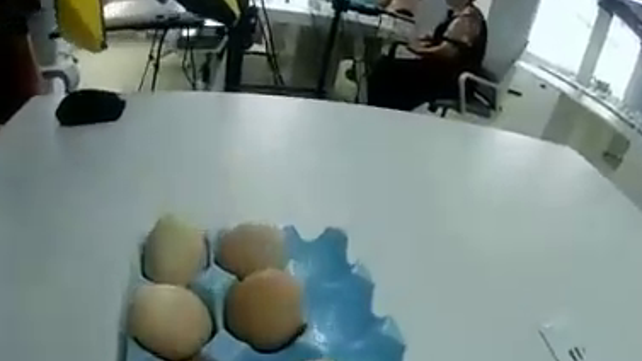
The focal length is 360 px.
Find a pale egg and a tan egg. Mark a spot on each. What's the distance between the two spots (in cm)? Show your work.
Pale egg: at (171, 324), depth: about 15.2 cm
Tan egg: at (266, 319), depth: about 16.7 cm
Offset across the image: about 4.4 cm
Depth offset = 16.7 - 15.2 = 1.5 cm
Straight-line distance = sqrt(offset across the image^2 + depth offset^2) = sqrt(4.4^2 + 1.5^2) = 4.6 cm
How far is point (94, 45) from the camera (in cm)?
11.8
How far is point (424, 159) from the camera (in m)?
0.458
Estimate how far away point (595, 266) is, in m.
0.348
